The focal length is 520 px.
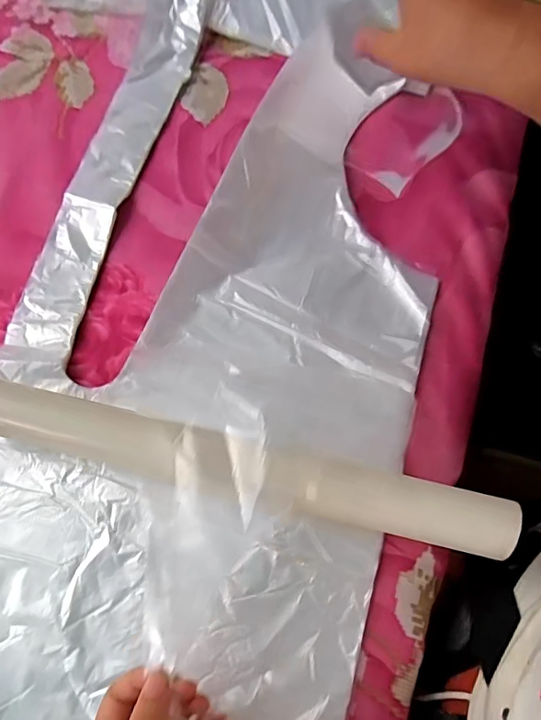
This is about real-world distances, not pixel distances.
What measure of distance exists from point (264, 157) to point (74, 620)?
37.0cm

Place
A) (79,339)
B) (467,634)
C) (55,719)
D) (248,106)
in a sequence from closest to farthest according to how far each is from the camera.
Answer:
(55,719) < (467,634) < (79,339) < (248,106)

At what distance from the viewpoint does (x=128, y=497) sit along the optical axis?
348 mm

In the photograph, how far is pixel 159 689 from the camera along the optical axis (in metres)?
0.237

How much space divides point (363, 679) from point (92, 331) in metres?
0.319

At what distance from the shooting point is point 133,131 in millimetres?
481

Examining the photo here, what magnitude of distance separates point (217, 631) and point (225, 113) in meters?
0.419

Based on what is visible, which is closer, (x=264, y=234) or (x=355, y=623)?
(x=355, y=623)

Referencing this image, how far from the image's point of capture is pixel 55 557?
1.077ft

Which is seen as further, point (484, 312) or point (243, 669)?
point (484, 312)

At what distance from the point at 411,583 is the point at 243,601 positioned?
0.375 feet

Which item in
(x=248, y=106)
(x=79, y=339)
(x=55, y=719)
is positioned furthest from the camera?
(x=248, y=106)

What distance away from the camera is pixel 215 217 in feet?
1.396

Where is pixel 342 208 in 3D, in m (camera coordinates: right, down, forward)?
(0.054, -0.109, 0.443)

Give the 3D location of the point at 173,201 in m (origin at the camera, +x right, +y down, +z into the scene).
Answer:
(-0.082, -0.119, 0.457)

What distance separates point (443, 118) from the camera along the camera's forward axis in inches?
19.05

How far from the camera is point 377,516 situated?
0.318 m

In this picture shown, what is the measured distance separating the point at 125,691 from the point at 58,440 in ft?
0.554

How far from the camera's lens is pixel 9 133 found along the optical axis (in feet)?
1.577

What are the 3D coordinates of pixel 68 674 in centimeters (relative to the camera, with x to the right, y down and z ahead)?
(-13.2, 20.6, 29.4)

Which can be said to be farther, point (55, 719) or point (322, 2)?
point (322, 2)

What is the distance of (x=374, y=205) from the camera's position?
0.454 m

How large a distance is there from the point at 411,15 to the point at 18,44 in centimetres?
35.3
